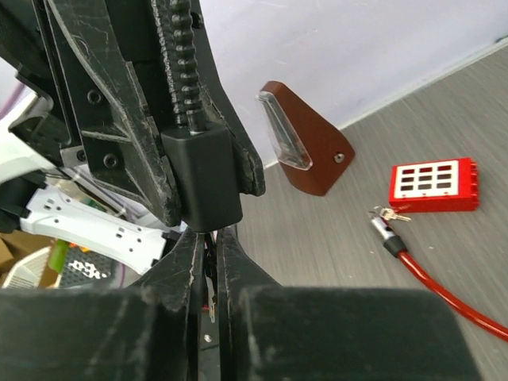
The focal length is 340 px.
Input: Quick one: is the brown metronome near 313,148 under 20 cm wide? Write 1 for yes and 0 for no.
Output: 1
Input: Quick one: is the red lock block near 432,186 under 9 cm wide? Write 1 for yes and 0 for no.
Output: 1
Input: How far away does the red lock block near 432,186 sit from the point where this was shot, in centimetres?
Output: 45.0
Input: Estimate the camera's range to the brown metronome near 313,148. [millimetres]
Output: 553
